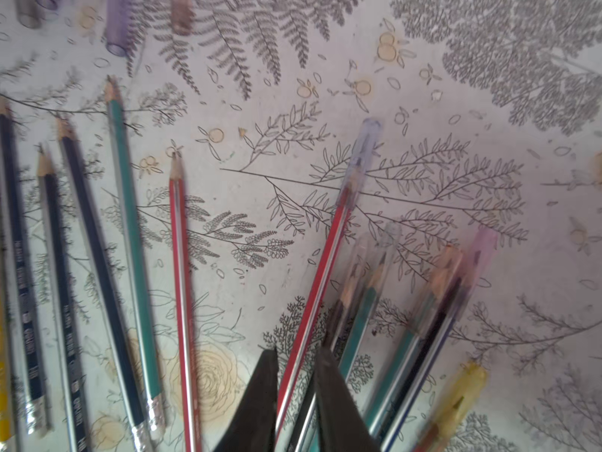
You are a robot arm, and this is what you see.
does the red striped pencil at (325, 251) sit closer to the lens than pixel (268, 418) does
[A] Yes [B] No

B

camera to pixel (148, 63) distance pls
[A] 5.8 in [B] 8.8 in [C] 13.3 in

A

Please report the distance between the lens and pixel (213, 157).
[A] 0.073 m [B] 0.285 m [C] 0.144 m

C

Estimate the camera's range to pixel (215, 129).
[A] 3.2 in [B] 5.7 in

B

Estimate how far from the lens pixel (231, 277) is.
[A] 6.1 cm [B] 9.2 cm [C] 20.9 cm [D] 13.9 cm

D

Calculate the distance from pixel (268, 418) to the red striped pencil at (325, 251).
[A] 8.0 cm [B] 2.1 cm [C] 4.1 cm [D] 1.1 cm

A

